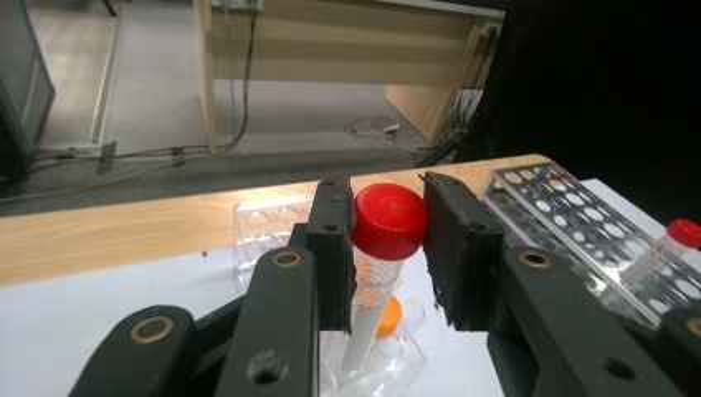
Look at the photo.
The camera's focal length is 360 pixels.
- Identify the one closer to the camera: the red-capped tube near (x=381, y=248) or the spot at (x=604, y=229).
- The red-capped tube near (x=381, y=248).
- Could you check which is nearer to the camera, the spot at (x=103, y=225) or the spot at (x=567, y=42)?
- The spot at (x=103, y=225).
- closer one? the spot at (x=90, y=58) / the spot at (x=238, y=53)
- The spot at (x=238, y=53).
- Need depth of the spot at (x=270, y=128) from the camera.
- 183 cm.
- Find the distance between the spot at (x=262, y=133) and the camera.
- 177 cm.
- What is the direct line distance between the red-capped tube near (x=381, y=248) and the spot at (x=103, y=225)?
- 35 cm.
